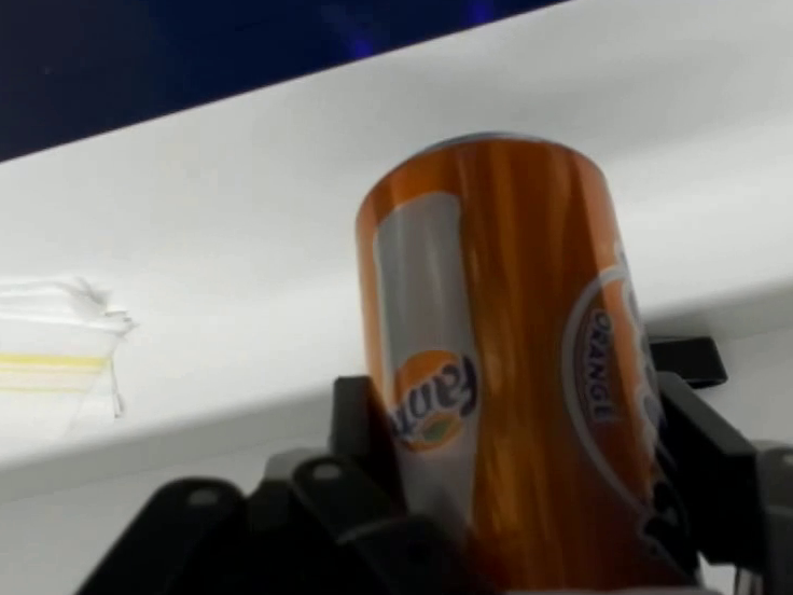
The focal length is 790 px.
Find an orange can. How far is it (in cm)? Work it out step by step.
Location: (506, 345)
Edges: (380, 396), (647, 346)
Span in pixels = sqrt((647 - 380)**2 + (396 - 346)**2) = 272 px
Physical span ~ 5.0 cm
Depth = focal length * physical span / span in pixels = 790 * 5.0 / 272 = 14.5 cm
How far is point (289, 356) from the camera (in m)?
0.380
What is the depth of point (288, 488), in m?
0.126
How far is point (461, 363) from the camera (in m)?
0.139
